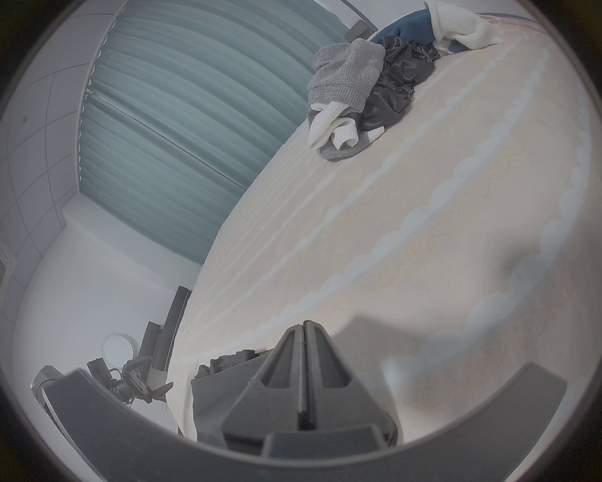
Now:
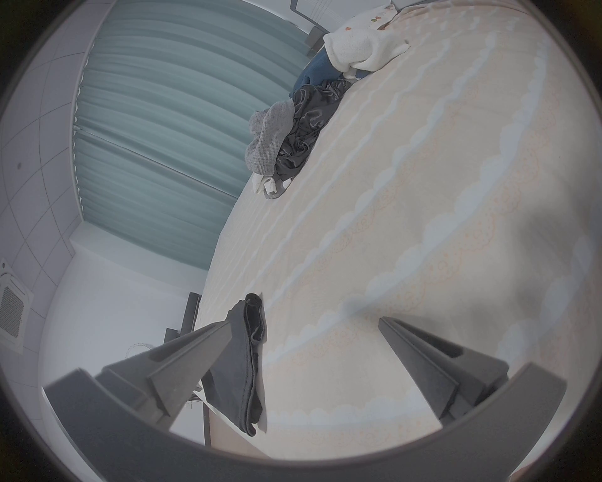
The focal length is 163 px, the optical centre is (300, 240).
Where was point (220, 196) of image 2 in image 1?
[227, 184]
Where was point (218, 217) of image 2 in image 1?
[221, 208]
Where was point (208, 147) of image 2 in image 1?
[223, 128]
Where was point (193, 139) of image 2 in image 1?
[208, 117]
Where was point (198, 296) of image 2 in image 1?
[188, 291]
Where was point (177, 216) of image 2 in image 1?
[177, 201]
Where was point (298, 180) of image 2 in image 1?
[405, 128]
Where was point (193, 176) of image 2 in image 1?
[200, 158]
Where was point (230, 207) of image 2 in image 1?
[235, 198]
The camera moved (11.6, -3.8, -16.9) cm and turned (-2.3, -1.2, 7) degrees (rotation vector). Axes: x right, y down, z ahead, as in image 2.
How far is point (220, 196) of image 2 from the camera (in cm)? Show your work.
Match in image 1: (227, 184)
Lens distortion: too large to triangulate
Depth by eye ≈ 170.2 cm
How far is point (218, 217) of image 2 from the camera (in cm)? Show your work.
Match in image 1: (221, 208)
Lens distortion: too large to triangulate
Depth by eye ≈ 190.6 cm
